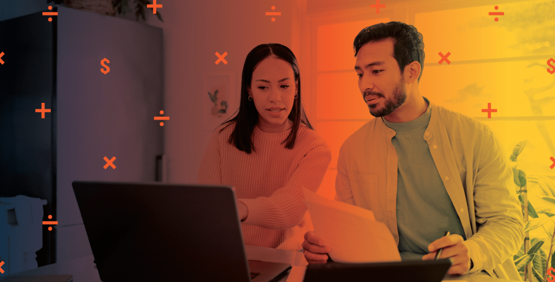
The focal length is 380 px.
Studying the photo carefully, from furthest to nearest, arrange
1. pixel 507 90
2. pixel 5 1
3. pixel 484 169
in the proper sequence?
1. pixel 5 1
2. pixel 507 90
3. pixel 484 169

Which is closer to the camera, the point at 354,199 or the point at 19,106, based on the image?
the point at 354,199

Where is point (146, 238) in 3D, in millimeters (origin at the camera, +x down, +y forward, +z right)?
(182, 703, -245)

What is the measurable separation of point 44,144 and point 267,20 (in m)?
1.60

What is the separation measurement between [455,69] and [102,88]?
2248 mm

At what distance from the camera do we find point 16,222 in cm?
218

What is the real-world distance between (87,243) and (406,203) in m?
2.05

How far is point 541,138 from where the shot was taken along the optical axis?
6.65 ft

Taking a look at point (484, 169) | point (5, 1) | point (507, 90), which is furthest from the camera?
point (5, 1)

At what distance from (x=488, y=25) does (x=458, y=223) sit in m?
1.45

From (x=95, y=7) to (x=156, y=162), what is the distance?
3.84 feet

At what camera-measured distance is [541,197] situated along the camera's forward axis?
186cm

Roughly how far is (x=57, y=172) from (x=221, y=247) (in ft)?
6.64

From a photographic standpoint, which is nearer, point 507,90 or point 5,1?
point 507,90

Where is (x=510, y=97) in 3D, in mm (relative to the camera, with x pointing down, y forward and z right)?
(-243, 2098, 1298)

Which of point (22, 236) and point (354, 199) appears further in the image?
point (22, 236)

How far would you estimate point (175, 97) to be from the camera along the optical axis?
2.95 metres

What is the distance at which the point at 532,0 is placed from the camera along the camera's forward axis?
2023 mm

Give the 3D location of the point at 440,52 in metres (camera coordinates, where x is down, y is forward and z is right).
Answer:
(-0.53, 2.26, 0.98)

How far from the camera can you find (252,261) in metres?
0.96

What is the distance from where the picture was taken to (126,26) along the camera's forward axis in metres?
2.66

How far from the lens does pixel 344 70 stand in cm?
249

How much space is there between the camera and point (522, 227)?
1111mm
